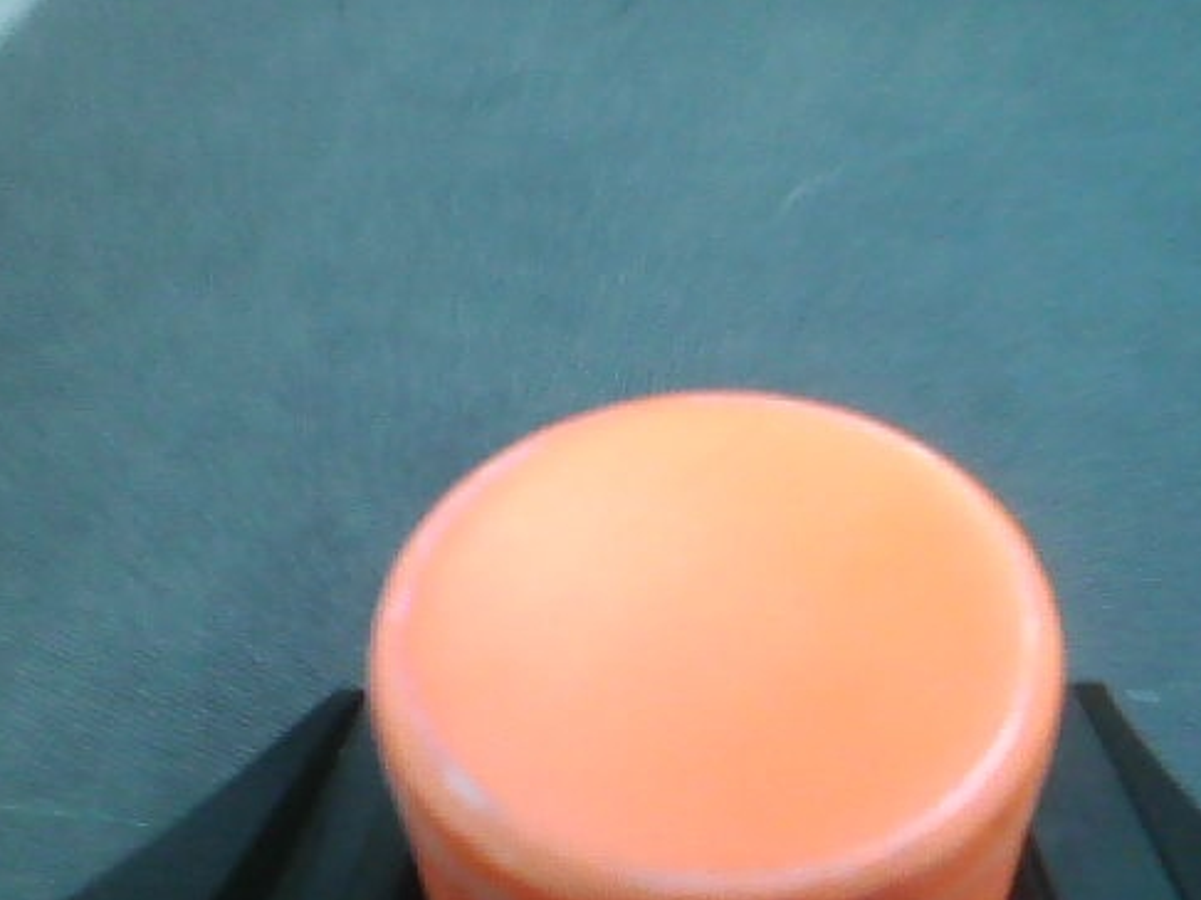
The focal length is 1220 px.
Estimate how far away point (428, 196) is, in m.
0.421
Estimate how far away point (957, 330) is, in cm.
36.4
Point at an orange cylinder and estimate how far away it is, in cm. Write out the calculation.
Position in the image: (717, 651)
Edges: (376, 729), (1053, 729)
Size in pixels = 1053 - 376 = 677 px
Actual size ~ 4.1 cm
Depth = focal length * actual size / size in pixels = 1220 * 4.1 / 677 = 7.4 cm
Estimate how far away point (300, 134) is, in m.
0.449
